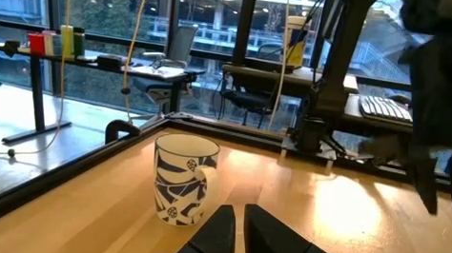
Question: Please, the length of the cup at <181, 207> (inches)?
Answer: ~4.9 in

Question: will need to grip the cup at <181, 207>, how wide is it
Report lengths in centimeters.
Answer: ~8.1 cm

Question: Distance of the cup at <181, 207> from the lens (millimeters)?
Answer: ~401 mm

